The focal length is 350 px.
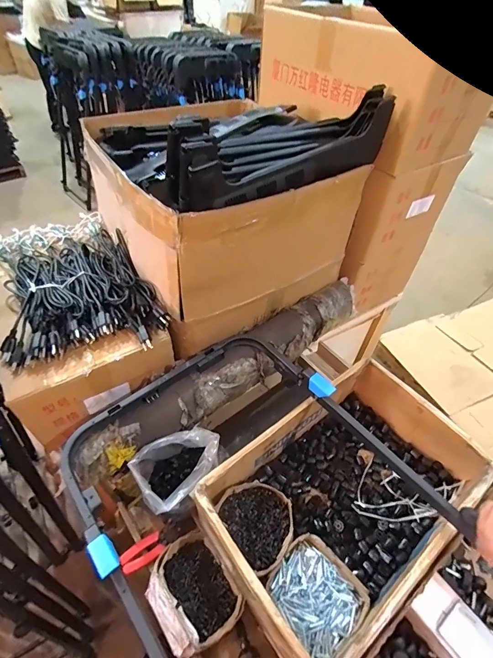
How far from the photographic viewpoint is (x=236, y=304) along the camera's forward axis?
827 millimetres

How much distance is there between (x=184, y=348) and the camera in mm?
846

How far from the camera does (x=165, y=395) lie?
76.4cm

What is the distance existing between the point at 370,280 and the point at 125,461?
0.877 metres

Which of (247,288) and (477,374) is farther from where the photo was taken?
(477,374)

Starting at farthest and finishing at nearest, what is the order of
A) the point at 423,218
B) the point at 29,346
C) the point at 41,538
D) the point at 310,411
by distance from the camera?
the point at 41,538 > the point at 423,218 > the point at 310,411 > the point at 29,346

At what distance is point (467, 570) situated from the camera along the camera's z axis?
696mm

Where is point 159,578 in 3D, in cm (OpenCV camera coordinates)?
(-16.2, 46.8, 65.1)

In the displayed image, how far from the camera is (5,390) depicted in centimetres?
68.5

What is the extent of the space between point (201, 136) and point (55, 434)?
2.279 ft

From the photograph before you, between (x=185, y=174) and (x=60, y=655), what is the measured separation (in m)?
1.450

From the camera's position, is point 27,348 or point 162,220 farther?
point 27,348

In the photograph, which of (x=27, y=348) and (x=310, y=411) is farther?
(x=310, y=411)

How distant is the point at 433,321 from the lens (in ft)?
6.886

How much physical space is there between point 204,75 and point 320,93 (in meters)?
1.964

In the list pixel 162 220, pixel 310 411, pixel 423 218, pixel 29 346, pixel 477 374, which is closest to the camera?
pixel 162 220

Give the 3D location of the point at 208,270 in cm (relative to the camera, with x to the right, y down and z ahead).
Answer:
(-7.9, -12.2, 72.3)

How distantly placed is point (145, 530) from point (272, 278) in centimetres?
65.6

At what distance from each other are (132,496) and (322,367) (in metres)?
0.662

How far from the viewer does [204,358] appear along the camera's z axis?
0.804 meters

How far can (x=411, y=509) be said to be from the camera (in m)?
0.747

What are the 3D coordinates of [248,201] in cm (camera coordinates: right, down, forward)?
(0.4, -23.9, 65.4)

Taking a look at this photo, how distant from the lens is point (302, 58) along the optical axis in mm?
875
